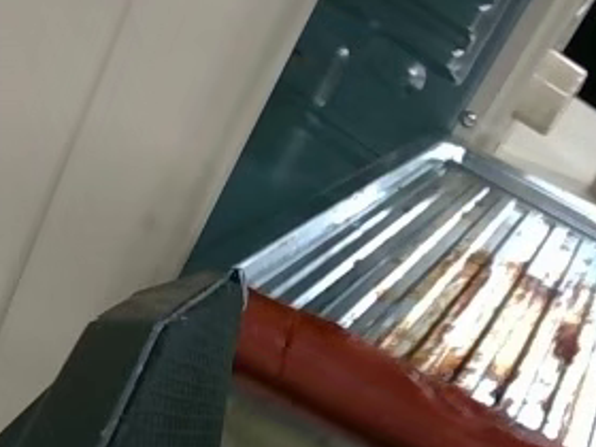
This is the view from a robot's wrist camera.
the spot at pixel (490, 428) or the spot at pixel (60, 222) nearer camera = spot at pixel (60, 222)
true distance the spot at pixel (1, 105) to the spot at pixel (424, 247) (centimetres) = 21.5
depth of the spot at pixel (1, 105) (centimetres) = 13.5
the spot at pixel (424, 247) camera range (centimetres) = 32.6
